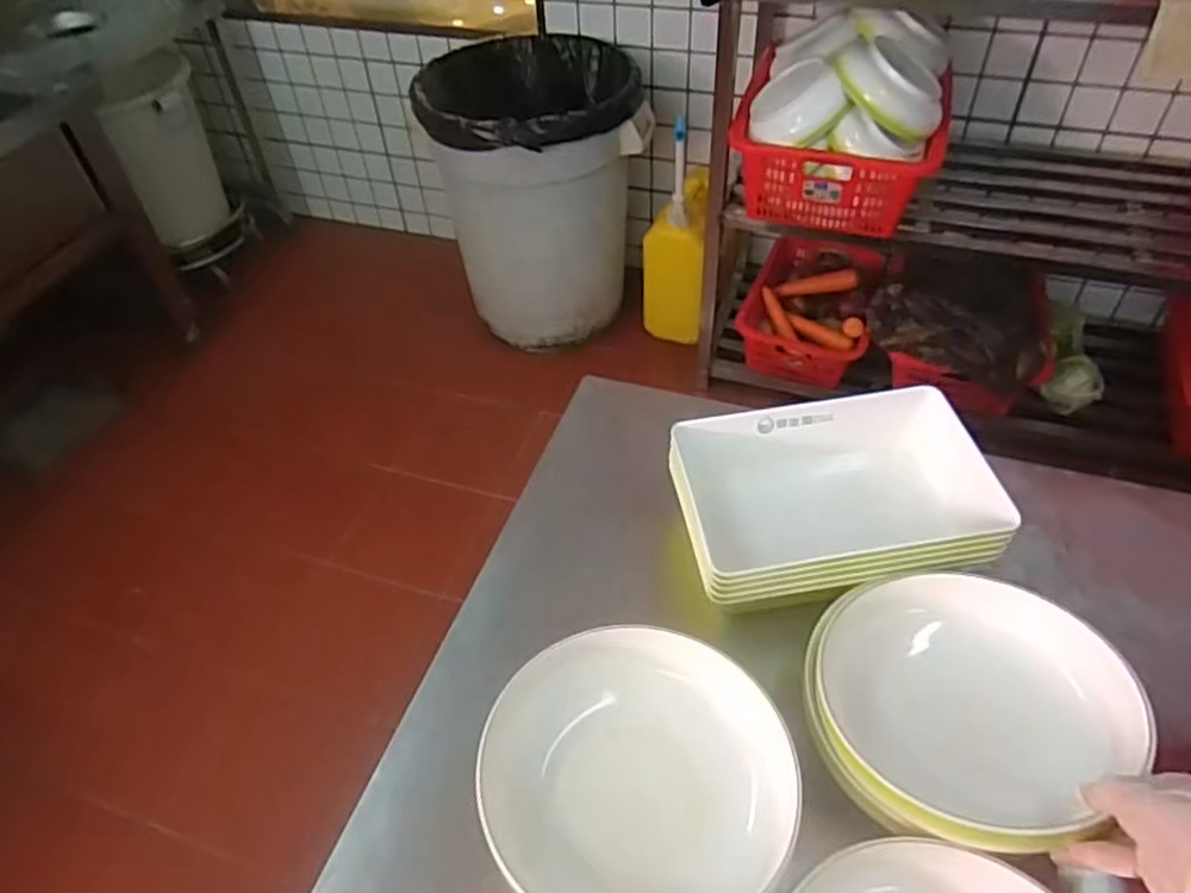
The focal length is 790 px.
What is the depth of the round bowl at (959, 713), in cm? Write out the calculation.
Edge pixels: (806, 713), (1154, 713)
True size ≈ 29.2 cm
Apparent size = 1154 - 806 = 348 px
Depth = focal length × true size / apparent size = 790 × 29.2 / 348 = 66.3 cm
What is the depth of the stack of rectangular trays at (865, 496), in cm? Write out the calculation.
Edge pixels: (684, 521), (992, 468)
True size ≈ 32.3 cm
Apparent size = √((992 - 684)² + (521 - 468)²) = 313 px
Depth = focal length × true size / apparent size = 790 × 32.3 / 313 = 81.5 cm
